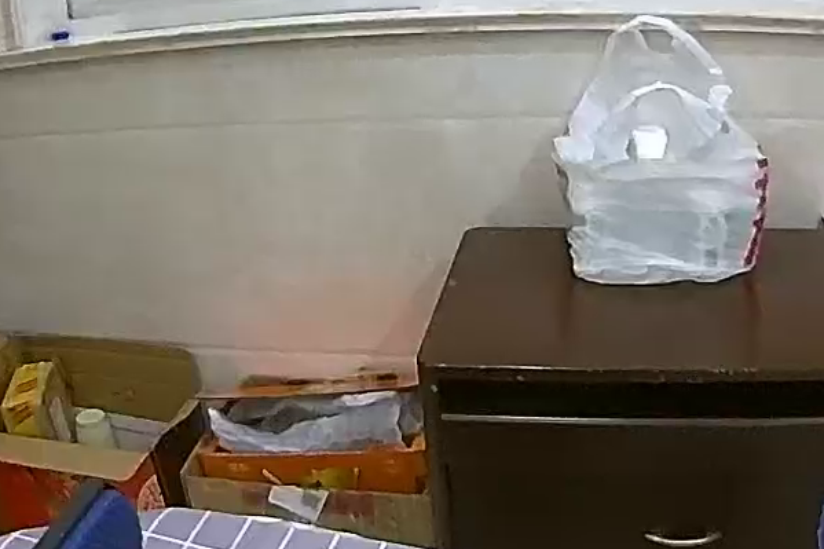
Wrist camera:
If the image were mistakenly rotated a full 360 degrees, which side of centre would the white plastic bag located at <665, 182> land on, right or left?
Right

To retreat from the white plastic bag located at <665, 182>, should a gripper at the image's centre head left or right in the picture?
Left

